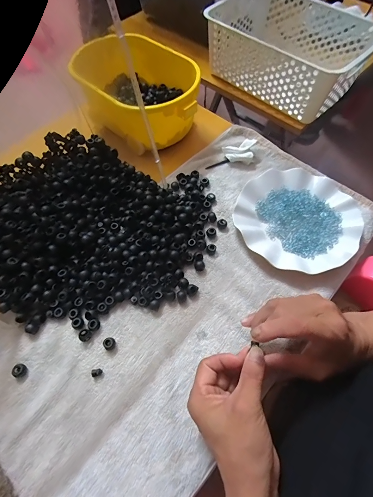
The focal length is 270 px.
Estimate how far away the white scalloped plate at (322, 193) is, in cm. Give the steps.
Edge pixels: (232, 221), (363, 221)
Physical size ≈ 20.6 cm
Size in pixels = 363 - 232 = 131 px
Distance = focal length * physical size / size in pixels = 270 * 20.6 / 131 = 42.5 cm
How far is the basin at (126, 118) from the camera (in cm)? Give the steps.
Edge pixels: (69, 72), (200, 72)
Physical size ≈ 24.2 cm
Size in pixels = 200 - 69 = 131 px
Distance = focal length * physical size / size in pixels = 270 * 24.2 / 131 = 49.9 cm
